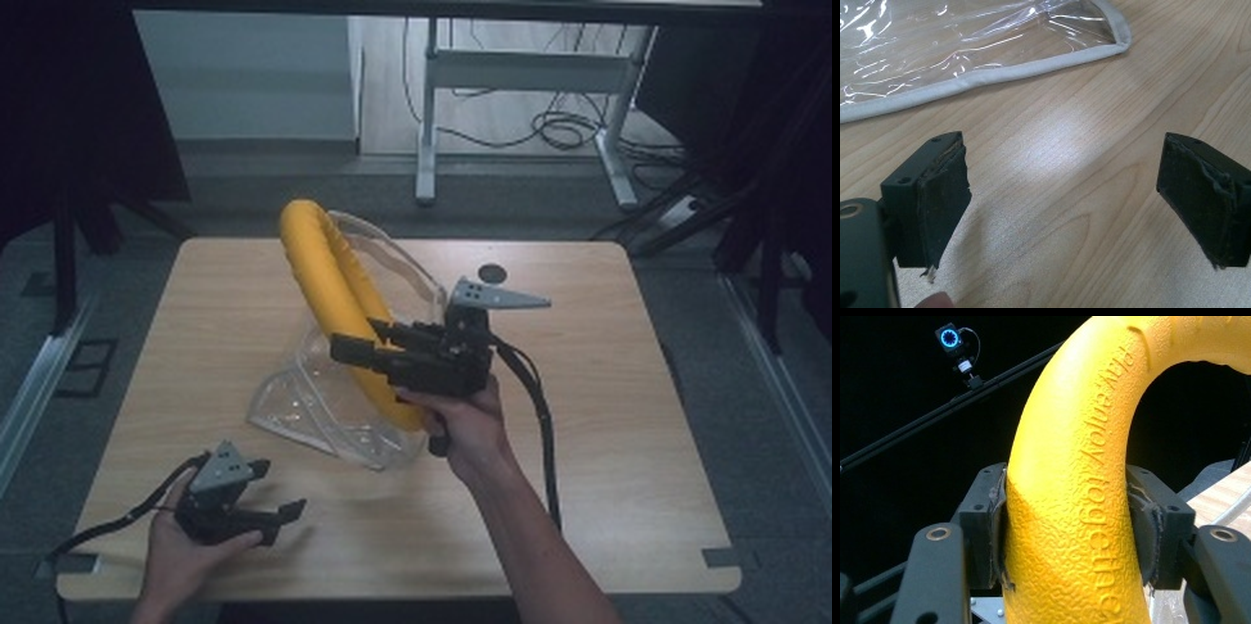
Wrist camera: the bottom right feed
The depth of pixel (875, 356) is 92.6 centimetres.
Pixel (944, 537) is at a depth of 6.7 centimetres.
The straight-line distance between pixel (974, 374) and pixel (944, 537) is 103.0 centimetres.
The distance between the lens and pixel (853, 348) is 90.4 centimetres.
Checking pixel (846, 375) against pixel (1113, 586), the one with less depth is pixel (1113, 586).
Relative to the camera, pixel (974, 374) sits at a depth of 100.2 centimetres.
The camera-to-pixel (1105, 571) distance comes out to 7.1 centimetres.
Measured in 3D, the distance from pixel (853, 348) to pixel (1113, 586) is 114.4 centimetres.
